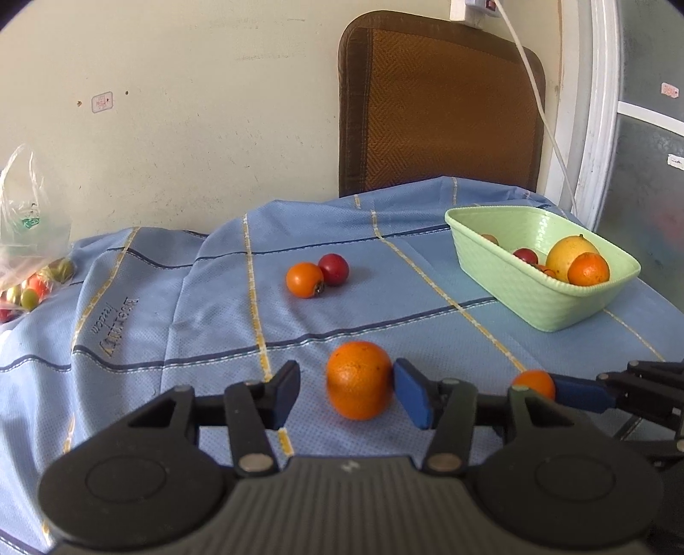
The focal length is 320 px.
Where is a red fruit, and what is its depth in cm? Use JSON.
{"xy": [336, 268], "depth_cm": 26.4}
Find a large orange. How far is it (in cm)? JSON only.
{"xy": [359, 369], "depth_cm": 13.6}
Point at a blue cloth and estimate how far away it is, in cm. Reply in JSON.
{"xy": [157, 309], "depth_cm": 23.8}
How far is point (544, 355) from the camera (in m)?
0.196
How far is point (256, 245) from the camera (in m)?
0.349
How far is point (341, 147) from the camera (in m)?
0.379
